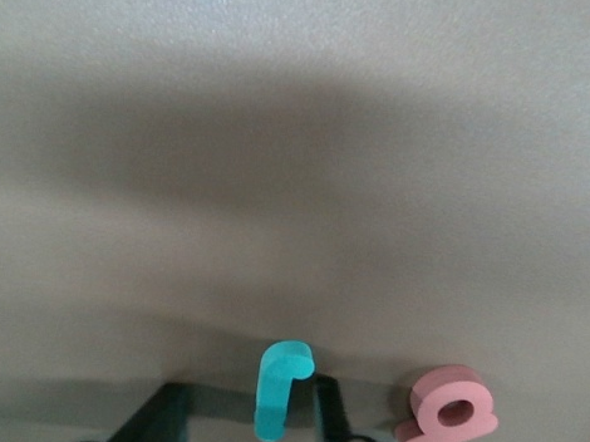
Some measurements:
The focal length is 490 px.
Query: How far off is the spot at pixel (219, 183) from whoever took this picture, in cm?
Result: I'd say 12.8 centimetres.
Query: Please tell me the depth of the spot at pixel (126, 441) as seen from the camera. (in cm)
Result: 11.8 centimetres from the camera.
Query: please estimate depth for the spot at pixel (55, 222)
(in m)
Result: It's roughly 0.127 metres from the lens.
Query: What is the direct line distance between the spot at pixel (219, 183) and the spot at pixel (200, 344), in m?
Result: I get 0.050 metres.
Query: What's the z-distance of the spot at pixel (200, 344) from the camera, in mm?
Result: The camera is 144 millimetres from the spot at pixel (200, 344).
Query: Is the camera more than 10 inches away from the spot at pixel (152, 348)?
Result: No
